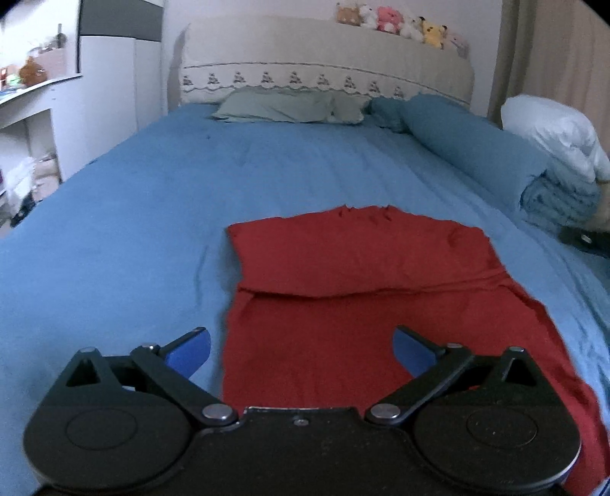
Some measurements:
Let me know the depth of the point at [494, 372]. Roughly is fine.
7 cm
Does this frame include the pale headboard?
Yep
Which is the closer of the two, the rolled blue duvet at [469, 145] or the point at [68, 347]?
The point at [68, 347]
Where in the image do you see the bed, and how far from the camera (in cm)?
[160, 229], 39 cm
Please tell me the depth of the green pillow as seen from the camera. Roughly is fine.
108 cm
